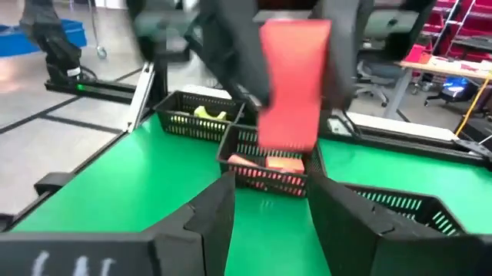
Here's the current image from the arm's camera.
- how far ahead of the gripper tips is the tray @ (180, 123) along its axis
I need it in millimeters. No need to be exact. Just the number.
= 330
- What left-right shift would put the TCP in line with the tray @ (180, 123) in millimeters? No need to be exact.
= left by 130
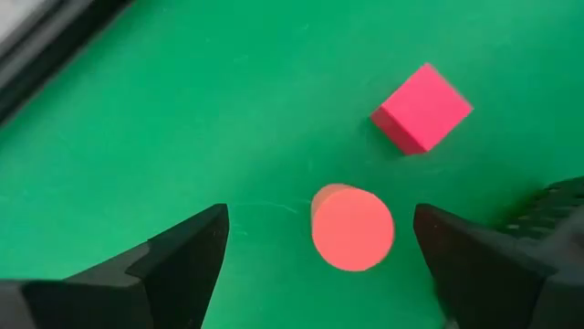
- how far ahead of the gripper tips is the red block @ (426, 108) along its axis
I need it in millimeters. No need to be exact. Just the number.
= 43
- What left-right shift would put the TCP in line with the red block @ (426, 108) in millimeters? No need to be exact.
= right by 52
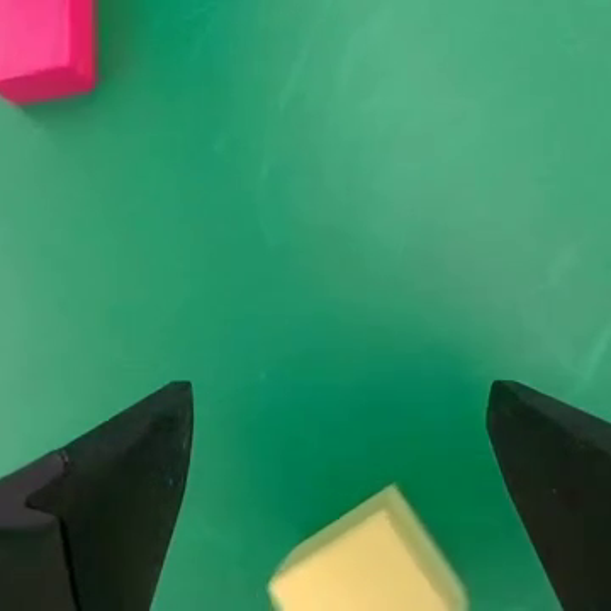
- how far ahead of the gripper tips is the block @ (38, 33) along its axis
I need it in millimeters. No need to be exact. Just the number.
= 75
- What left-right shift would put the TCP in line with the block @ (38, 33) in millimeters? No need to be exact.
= left by 81
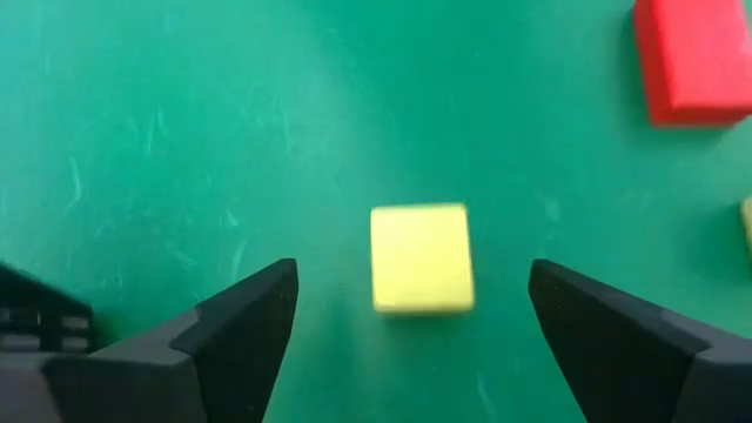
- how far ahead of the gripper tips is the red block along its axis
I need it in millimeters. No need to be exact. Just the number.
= 71
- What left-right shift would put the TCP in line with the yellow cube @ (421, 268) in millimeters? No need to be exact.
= right by 4
